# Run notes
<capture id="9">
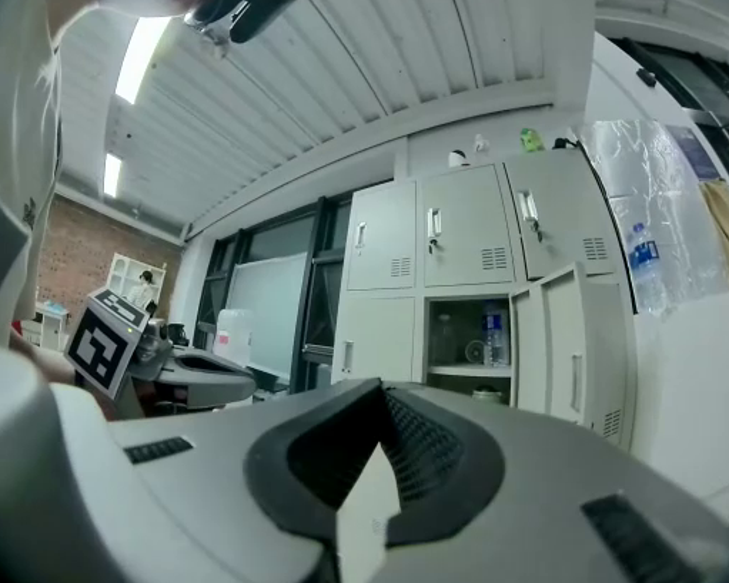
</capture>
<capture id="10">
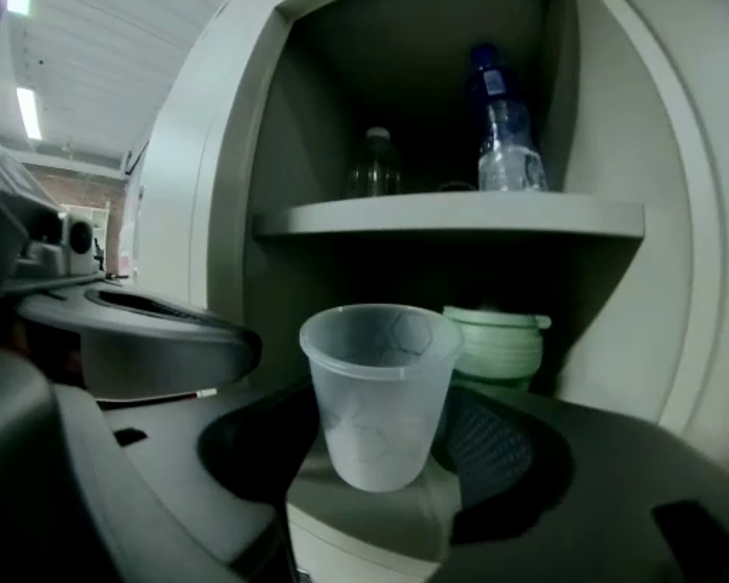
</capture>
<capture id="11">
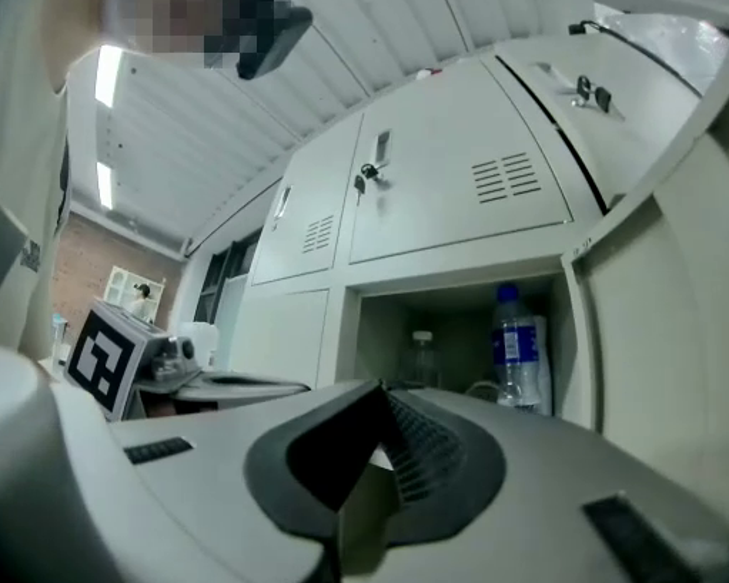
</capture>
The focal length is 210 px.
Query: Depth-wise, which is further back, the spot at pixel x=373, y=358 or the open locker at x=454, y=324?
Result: The open locker at x=454, y=324.
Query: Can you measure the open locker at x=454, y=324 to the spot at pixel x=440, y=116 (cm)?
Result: 42 centimeters.
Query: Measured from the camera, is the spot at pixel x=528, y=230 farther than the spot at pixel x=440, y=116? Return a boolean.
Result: False
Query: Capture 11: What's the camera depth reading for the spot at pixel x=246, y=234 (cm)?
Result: 267 centimeters.
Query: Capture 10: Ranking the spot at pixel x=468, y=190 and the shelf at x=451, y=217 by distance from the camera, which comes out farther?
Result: The spot at pixel x=468, y=190.
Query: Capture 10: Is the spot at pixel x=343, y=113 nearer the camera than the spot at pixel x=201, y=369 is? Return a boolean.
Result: False
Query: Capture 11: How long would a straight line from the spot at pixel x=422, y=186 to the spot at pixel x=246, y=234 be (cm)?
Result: 301 centimeters.
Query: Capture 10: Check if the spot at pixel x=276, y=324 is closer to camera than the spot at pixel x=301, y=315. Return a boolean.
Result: True
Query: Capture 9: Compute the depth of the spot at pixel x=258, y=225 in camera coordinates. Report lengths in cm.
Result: 282 centimeters.
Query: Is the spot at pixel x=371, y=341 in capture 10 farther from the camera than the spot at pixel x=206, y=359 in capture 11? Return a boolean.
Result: False
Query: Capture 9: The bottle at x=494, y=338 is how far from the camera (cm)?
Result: 61 centimeters.
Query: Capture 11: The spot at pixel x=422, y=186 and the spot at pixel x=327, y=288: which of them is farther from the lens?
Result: The spot at pixel x=327, y=288.
